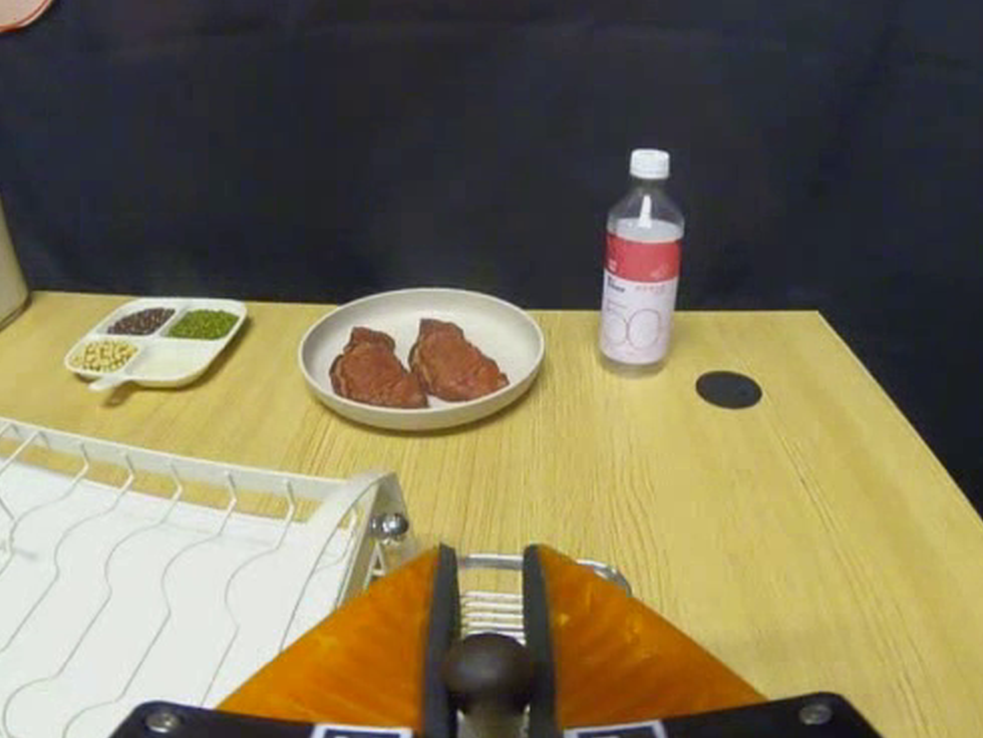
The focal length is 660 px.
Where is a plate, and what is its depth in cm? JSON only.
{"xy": [390, 313], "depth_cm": 57.8}
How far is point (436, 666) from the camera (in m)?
0.091
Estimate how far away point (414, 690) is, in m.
0.083
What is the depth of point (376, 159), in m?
0.635
